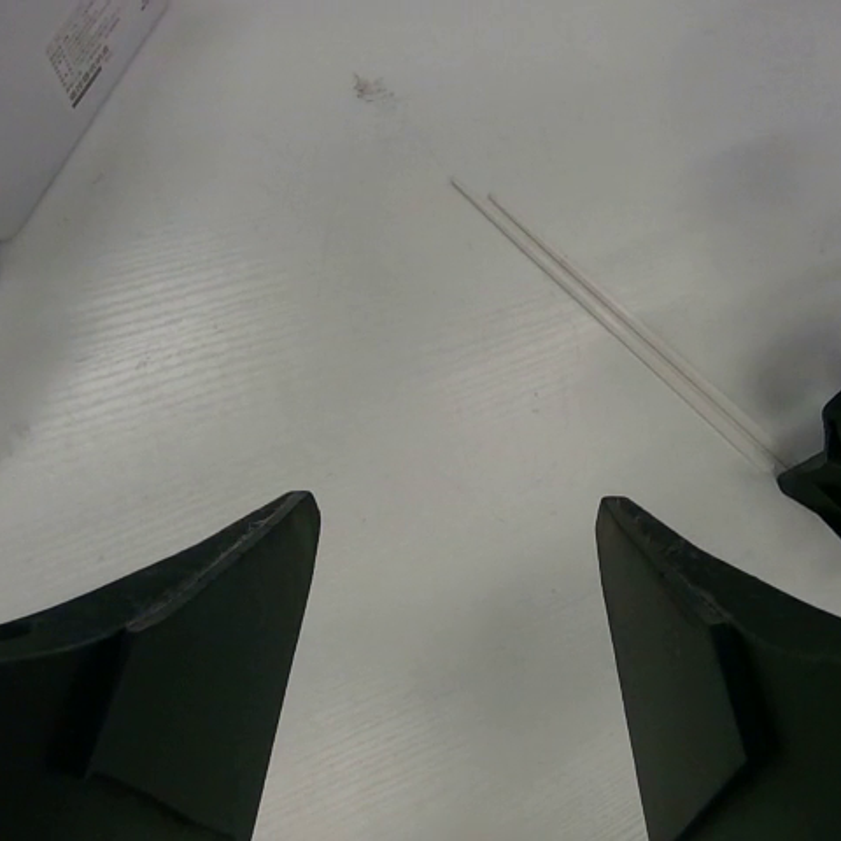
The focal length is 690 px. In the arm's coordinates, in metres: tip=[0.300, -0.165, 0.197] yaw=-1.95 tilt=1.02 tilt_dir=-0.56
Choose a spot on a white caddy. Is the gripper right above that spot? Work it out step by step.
White caddy: pixel (16, 123)
Spot straight below the gripper: (360, 506)
Offset right in the image ≈ -0.136 m
Offset up in the image ≈ 0.139 m
Image right, in the arm's axes = (cos(yaw), sin(yaw)) = (cos(-1.95), sin(-1.95)) = (-0.370, -0.929)
Image up, in the arm's axes = (-sin(yaw), cos(yaw)) = (0.929, -0.370)
Move = offset right × image right + offset up × image up = -0.136 × (-0.370, -0.929) + 0.139 × (0.929, -0.370) = (0.179, 0.075) m
New position = tip + move = (0.300, -0.165) + (0.179, 0.075) = (0.479, -0.090) m
Length of the move = √(0.179² + 0.075²) = 0.194 m
Lined up (within 0.02 m)? 0.194 ≥ 0.02, so no
